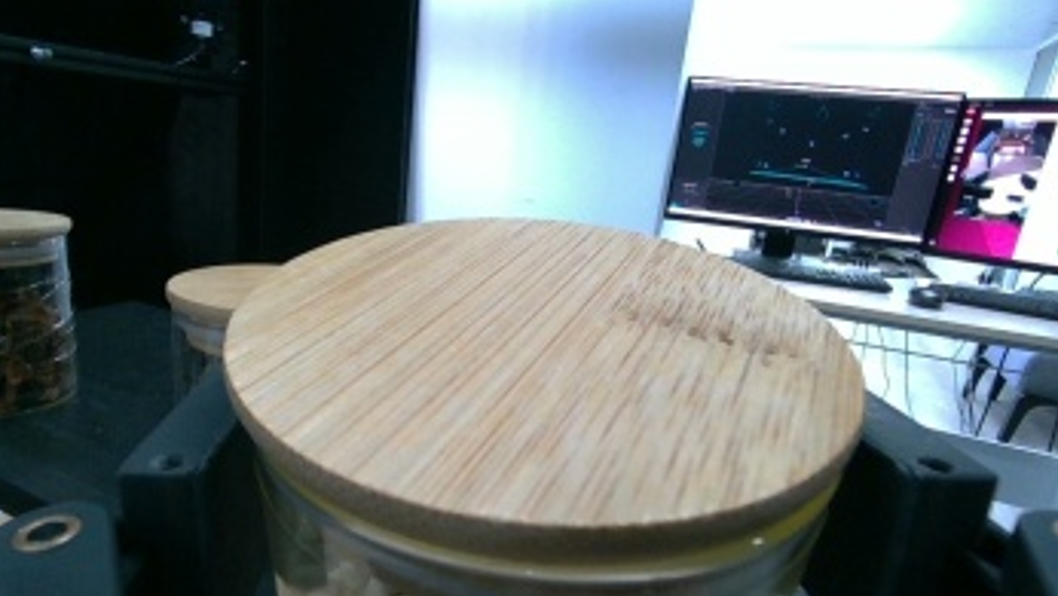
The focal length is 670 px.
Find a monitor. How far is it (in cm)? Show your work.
Position in the image: (808, 157)
Edge pixels: (808, 233), (818, 87)
Size in pixels = sqrt((818 - 808)**2 + (233 - 87)**2) = 146 px
Actual size ~ 34.9 cm
Depth = focal length * actual size / size in pixels = 670 * 34.9 / 146 = 160.2 cm
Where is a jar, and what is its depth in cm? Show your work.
Position in the image: (551, 404)
Edge pixels: (264, 466), (842, 466)
Size in pixels = 842 - 264 = 578 px
Actual size ~ 5.3 cm
Depth = focal length * actual size / size in pixels = 670 * 5.3 / 578 = 6.1 cm
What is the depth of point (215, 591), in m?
0.071
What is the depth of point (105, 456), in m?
0.272
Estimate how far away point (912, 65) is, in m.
2.803
